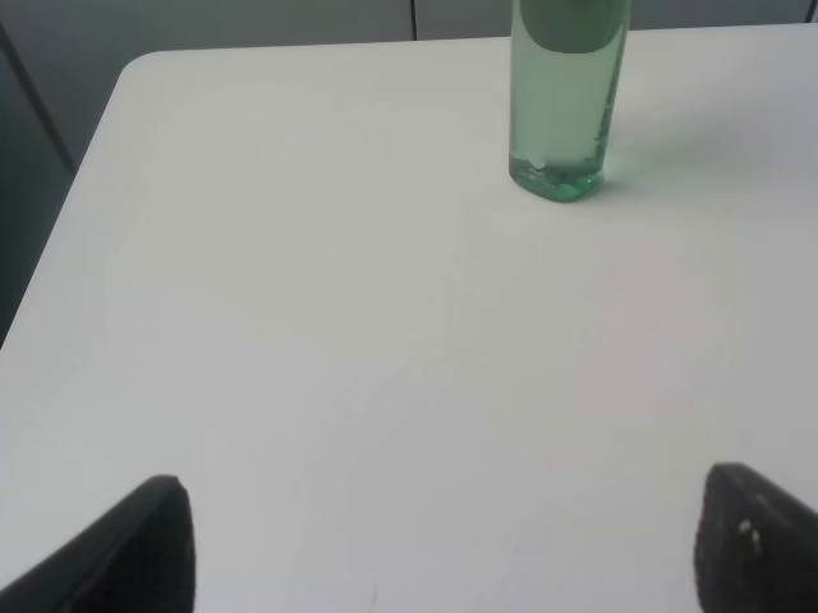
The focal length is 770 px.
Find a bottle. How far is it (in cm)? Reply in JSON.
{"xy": [563, 104], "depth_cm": 47.7}
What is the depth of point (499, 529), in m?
0.390
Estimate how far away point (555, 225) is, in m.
0.521
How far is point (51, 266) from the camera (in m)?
0.508
